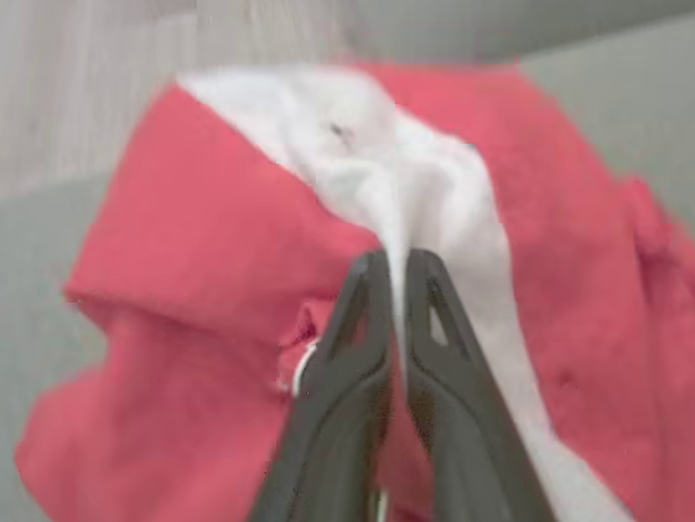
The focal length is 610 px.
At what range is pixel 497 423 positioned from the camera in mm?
74

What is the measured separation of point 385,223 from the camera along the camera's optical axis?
0.11 meters

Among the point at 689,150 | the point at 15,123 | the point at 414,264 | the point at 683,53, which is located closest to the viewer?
the point at 414,264

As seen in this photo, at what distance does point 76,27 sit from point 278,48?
0.39 m

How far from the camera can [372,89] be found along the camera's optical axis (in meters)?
0.14

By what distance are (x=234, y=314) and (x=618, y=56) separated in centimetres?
25.8

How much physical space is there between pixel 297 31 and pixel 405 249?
931mm

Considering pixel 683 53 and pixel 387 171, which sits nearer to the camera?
pixel 387 171

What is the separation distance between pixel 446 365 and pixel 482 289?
0.04 m

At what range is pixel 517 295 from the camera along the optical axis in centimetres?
11.6

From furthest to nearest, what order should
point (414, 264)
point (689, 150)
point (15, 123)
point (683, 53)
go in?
1. point (15, 123)
2. point (683, 53)
3. point (689, 150)
4. point (414, 264)

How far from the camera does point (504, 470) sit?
68 mm

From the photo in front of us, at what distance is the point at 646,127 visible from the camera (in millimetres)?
255

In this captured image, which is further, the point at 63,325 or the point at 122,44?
the point at 122,44

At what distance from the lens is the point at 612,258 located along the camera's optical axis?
11.9cm

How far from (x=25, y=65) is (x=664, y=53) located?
1.03m

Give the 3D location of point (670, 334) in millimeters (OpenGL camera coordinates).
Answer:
(69, -16, -125)

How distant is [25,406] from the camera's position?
237mm

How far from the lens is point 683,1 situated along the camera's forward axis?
0.43 meters

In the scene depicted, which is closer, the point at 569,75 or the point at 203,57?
the point at 569,75

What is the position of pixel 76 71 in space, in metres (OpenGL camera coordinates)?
(-0.437, 0.308, -0.992)

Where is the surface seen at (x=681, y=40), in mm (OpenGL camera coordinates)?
(171, 113, -289)
